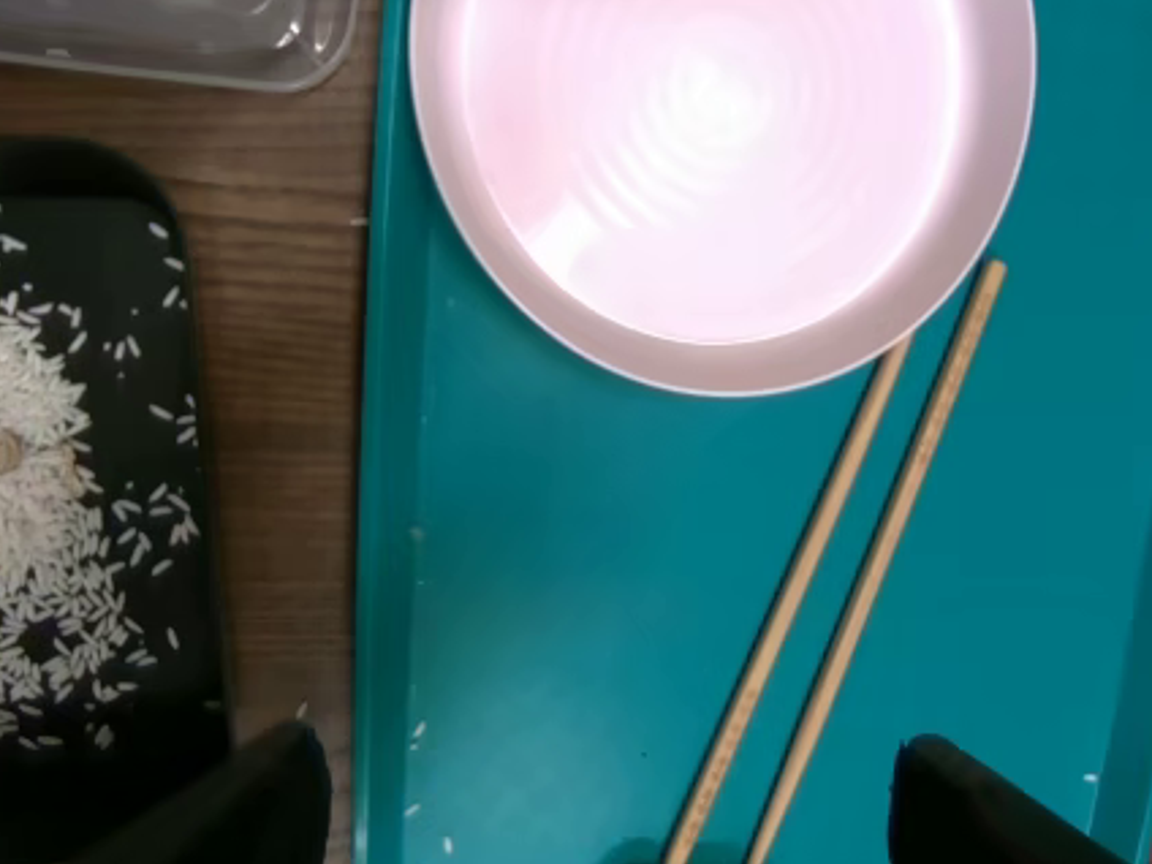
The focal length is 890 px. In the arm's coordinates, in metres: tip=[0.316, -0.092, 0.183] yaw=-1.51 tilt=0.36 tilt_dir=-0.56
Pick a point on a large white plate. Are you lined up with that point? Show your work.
Large white plate: pixel (724, 134)
Where the gripper would land: (483, 468)
Gap right in the image ≈ 0.074 m
Gap up in the image ≈ 0.103 m
Image right, in the arm's axes = (cos(yaw), sin(yaw)) = (cos(-1.51), sin(-1.51)) = (0.061, -0.998)
Image up, in the arm's axes = (-sin(yaw), cos(yaw)) = (0.998, 0.061)
Move = gap right × image right + gap up × image up = 0.074 × (0.061, -0.998) + 0.103 × (0.998, 0.061) = (0.107, -0.068) m
Target = tip + move = (0.316, -0.092) + (0.107, -0.068) = (0.423, -0.160) m
Length of the move = √(0.107² + (-0.068)²) = 0.127 m
Lined up (within 0.02 m)? 0.127 ≥ 0.02, so no
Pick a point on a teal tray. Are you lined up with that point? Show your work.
Teal tray: pixel (585, 501)
Where the gripper would land: (483, 468)
Gap right in the image ≈ 0.032 m
Gap up in the image ≈ -0.011 m
Image right, in the arm's axes = (cos(yaw), sin(yaw)) = (cos(-1.51), sin(-1.51)) = (0.061, -0.998)
Image up, in the arm's axes = (-sin(yaw), cos(yaw)) = (0.998, 0.061)
Move = gap right × image right + gap up × image up = 0.032 × (0.061, -0.998) + (-0.011) × (0.998, 0.061) = (-0.009, -0.033) m
Target = tip + move = (0.316, -0.092) + (-0.009, -0.033) = (0.307, -0.125) m
Length of the move = √((-0.009)² + (-0.033)²) = 0.034 m
Lined up (within 0.02 m)? 0.034 ≥ 0.02, so no
